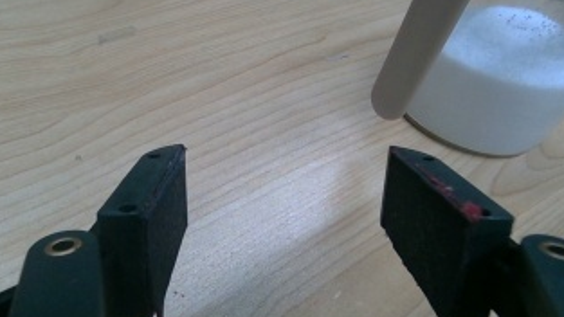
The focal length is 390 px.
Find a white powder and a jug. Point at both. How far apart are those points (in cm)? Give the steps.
White powder: pixel (512, 74), depth ~ 15.2 cm
Jug: pixel (514, 31), depth ~ 14.3 cm
Difference in the image plane ~ 1.5 cm
Depth difference = 15.2 - 14.3 = 0.9 cm
Distance = sqrt(difference in the image plane**2 + depth difference**2) = sqrt(1.5**2 + 0.9**2) = 1.7 cm
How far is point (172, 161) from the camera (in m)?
0.09
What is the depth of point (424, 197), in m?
0.08
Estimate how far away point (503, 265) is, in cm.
6.6
